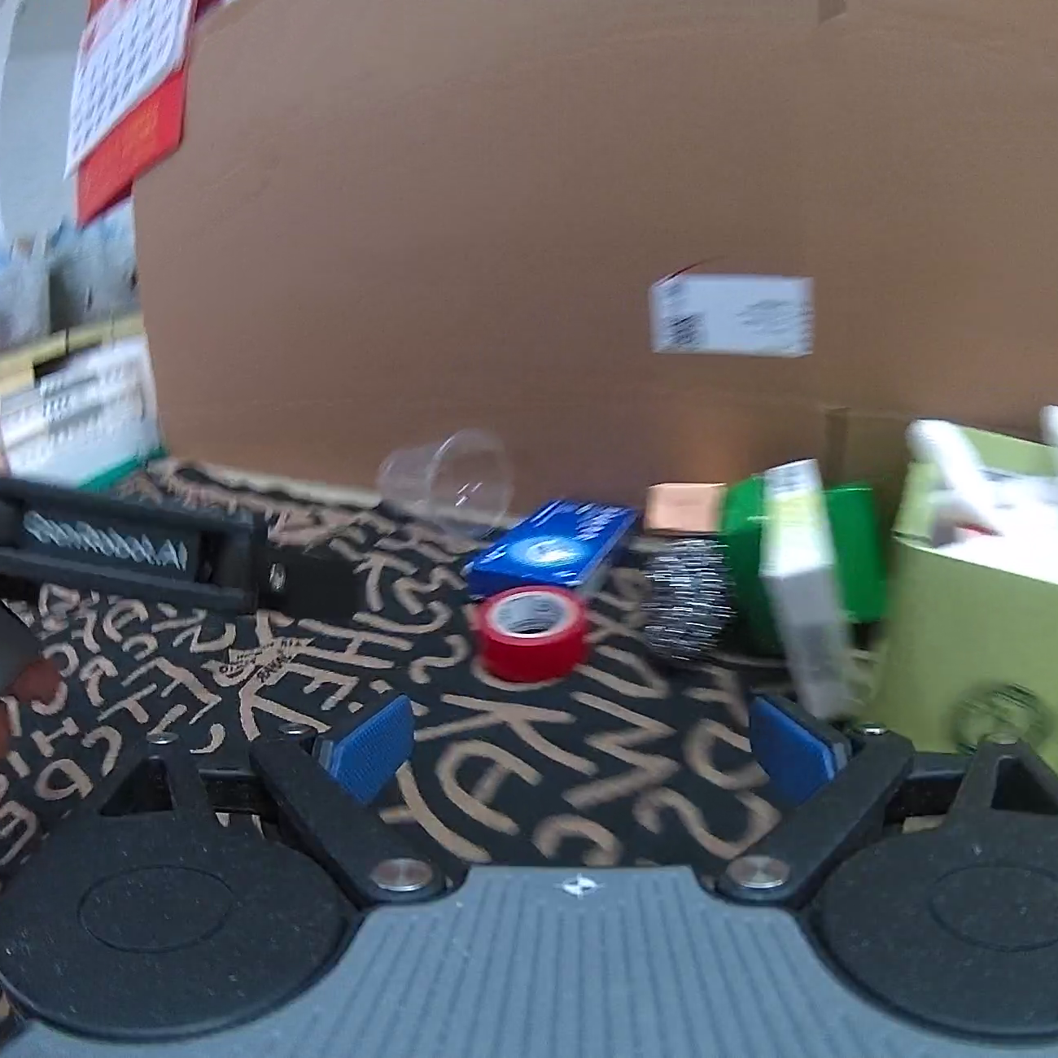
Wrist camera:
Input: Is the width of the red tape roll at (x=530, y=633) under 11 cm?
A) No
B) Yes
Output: B)
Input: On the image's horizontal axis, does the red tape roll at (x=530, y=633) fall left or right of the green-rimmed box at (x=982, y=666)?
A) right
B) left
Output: B)
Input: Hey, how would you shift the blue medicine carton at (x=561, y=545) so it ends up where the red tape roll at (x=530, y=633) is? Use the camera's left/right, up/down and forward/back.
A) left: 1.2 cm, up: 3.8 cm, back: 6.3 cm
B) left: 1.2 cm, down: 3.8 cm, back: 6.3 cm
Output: B)
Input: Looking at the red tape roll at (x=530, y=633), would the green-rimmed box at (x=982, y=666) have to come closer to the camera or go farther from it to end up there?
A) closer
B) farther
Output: B)
